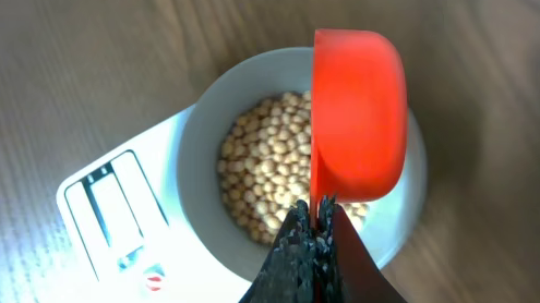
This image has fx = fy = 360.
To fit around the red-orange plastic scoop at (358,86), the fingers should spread 29 millimeters.
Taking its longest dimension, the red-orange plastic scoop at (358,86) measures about 56 millimeters.
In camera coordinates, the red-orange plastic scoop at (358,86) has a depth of 107 millimeters.
